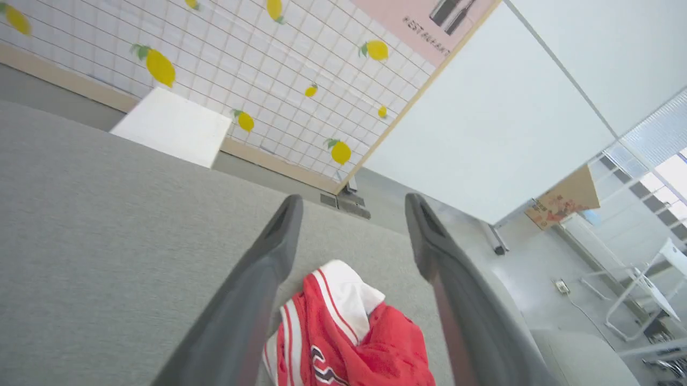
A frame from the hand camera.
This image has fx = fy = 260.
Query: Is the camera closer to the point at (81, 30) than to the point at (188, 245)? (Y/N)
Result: N.
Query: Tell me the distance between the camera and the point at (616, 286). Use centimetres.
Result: Along the camera's viewing axis, the point at (616, 286) is 236.8 cm out.
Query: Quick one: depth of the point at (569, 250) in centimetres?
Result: In this image, the depth of the point at (569, 250) is roughly 254.1 cm.
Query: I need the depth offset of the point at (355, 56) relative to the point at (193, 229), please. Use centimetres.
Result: The extra depth of the point at (355, 56) over the point at (193, 229) is 43.3 cm.
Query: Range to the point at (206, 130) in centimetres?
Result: In camera coordinates, the point at (206, 130) has a depth of 73.8 cm.
